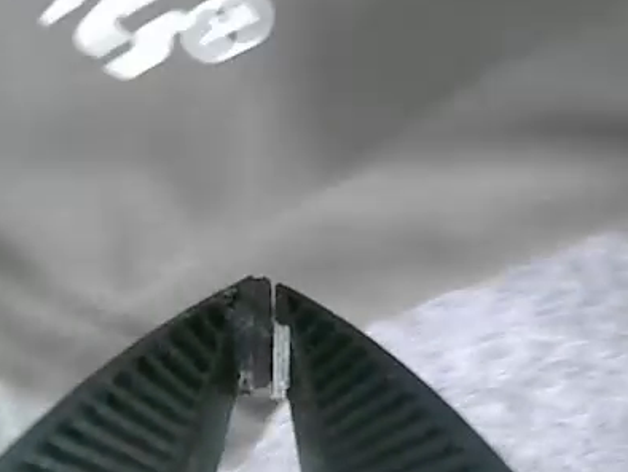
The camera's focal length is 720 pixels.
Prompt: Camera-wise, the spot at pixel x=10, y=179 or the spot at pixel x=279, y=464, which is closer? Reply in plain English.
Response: The nearer to the camera, of the spot at pixel x=10, y=179 and the spot at pixel x=279, y=464, is the spot at pixel x=10, y=179.

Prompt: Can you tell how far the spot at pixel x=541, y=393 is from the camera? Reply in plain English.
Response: The distance between the lens and the spot at pixel x=541, y=393 is 0.213 meters.

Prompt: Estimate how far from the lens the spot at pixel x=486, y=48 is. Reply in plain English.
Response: The spot at pixel x=486, y=48 sits 0.157 meters from the camera.

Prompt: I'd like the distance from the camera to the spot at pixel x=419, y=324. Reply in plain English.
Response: In camera coordinates, the spot at pixel x=419, y=324 has a depth of 0.199 meters.

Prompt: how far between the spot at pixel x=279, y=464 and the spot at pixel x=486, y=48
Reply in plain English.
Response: The spot at pixel x=279, y=464 and the spot at pixel x=486, y=48 sit about 0.142 meters from each other.

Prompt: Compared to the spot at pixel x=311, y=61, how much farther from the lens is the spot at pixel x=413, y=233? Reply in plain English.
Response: Behind the spot at pixel x=311, y=61, at a greater camera distance, sits the spot at pixel x=413, y=233, by 0.025 meters.

